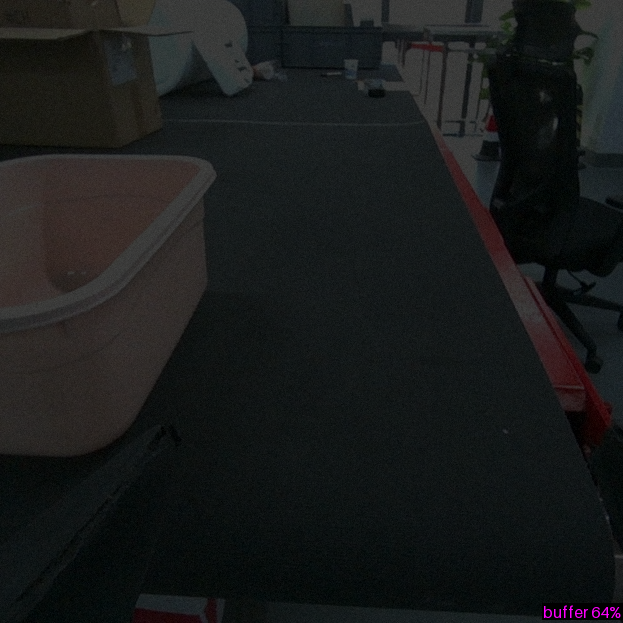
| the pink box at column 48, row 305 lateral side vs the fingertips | Left. |
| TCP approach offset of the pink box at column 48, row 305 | 17.2 cm. |
